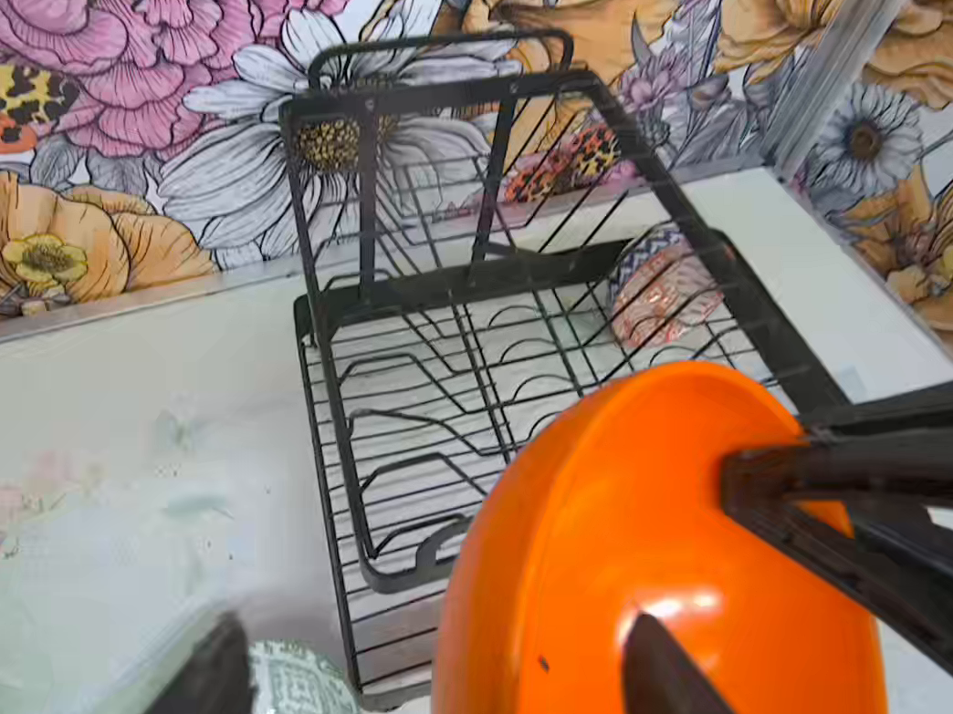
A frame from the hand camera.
1. lateral delta fingertips to the orange bowl at <602, 536>
right 38 millimetres
2. After a 70 millimetres push forward along its pointing axis, is the end effector still shy of the orange bowl at <602, 536>? Write 1 for yes and 0 for no.
0
